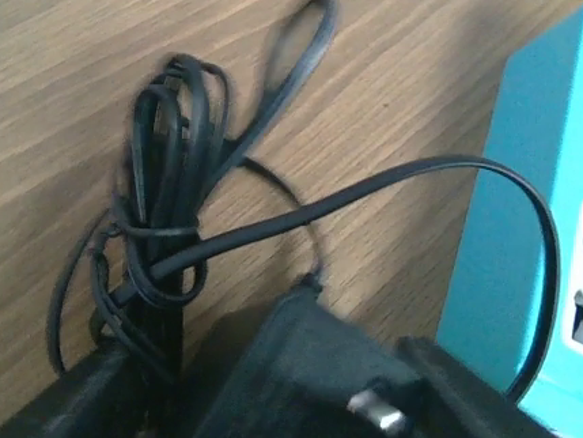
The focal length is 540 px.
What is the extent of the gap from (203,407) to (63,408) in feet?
0.062

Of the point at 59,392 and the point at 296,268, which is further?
the point at 296,268

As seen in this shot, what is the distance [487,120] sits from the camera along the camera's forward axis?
15.6 centimetres

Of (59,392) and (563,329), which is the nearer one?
(59,392)

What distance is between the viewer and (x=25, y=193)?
0.111 m

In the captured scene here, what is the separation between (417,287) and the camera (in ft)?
0.446

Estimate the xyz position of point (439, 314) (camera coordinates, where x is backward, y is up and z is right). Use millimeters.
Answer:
(-137, -24, 37)

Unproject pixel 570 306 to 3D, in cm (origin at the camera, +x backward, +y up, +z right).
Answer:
(-11.1, -1.7, 5.6)

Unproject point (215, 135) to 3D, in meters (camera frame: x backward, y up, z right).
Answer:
(-0.092, 0.015, -0.013)

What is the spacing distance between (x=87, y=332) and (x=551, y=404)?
0.300ft

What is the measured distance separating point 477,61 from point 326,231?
0.075m

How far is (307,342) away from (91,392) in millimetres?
33

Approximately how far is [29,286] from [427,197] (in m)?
0.099

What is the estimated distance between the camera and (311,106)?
13.8cm

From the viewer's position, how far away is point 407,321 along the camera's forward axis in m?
0.133

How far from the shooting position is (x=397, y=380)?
79mm

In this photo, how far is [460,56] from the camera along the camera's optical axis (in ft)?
0.520

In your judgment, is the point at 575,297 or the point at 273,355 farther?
the point at 575,297

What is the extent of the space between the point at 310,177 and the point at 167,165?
51 millimetres

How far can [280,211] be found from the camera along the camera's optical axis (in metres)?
0.129

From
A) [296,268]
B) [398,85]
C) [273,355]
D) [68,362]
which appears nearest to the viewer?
[273,355]

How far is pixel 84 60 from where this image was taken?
0.122 m

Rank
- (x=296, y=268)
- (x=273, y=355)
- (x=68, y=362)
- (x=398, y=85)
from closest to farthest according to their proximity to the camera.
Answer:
(x=273, y=355) < (x=68, y=362) < (x=296, y=268) < (x=398, y=85)
